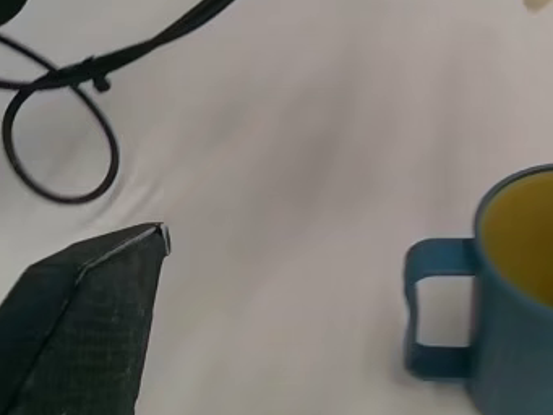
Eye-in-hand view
[request] Give me the depth of the spot at pixel (359, 206). (Unit: meters) Round it.
[reply] around 0.37 m
[request] Please report the distance between the lens and the spot at pixel (38, 410). (Unit: meters) Round it.
[reply] around 0.06 m
[request] distance from camera to the spot at pixel (141, 325)? (Unit: meters) Round it.
[reply] around 0.09 m
[request] How do the spot at pixel (111, 218) and the spot at pixel (396, 91) compare, which is closer to the camera?
[reply] the spot at pixel (111, 218)
[request] Report the depth value at the spot at pixel (354, 297). (Unit: meters) Round it.
[reply] around 0.31 m
[request] Work out how far the spot at pixel (354, 297) is from the spot at pixel (111, 218). (Unit: meters) Round it.
[reply] around 0.16 m
